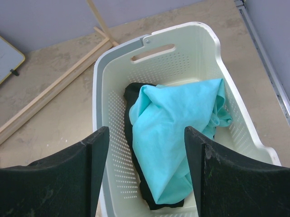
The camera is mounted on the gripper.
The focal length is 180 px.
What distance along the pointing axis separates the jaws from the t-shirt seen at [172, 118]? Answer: 4.3 in
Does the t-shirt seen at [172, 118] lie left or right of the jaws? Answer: right
